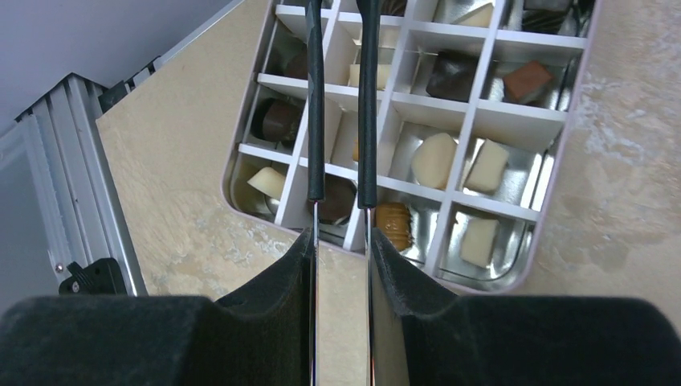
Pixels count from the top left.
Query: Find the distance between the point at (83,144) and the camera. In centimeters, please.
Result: 35.0
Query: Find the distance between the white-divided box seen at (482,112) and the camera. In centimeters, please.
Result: 17.9
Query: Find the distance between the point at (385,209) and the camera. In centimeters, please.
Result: 21.7
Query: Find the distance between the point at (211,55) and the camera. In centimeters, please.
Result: 30.5
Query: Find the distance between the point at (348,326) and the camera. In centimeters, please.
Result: 24.4
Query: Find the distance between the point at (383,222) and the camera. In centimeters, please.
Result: 21.6
